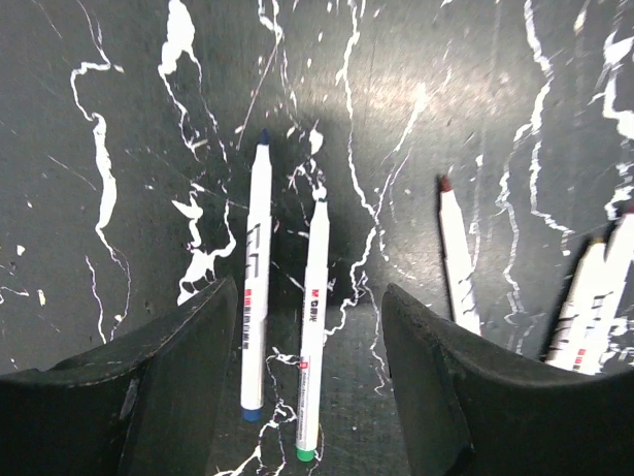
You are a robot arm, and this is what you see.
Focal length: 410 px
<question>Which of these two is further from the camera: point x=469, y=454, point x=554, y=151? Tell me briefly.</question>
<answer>point x=554, y=151</answer>
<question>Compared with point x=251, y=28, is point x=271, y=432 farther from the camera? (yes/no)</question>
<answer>Yes.</answer>
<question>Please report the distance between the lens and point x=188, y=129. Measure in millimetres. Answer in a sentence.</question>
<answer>It's about 168 mm away.</answer>
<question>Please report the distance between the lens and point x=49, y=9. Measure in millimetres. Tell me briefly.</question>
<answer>Close to 156 mm.</answer>
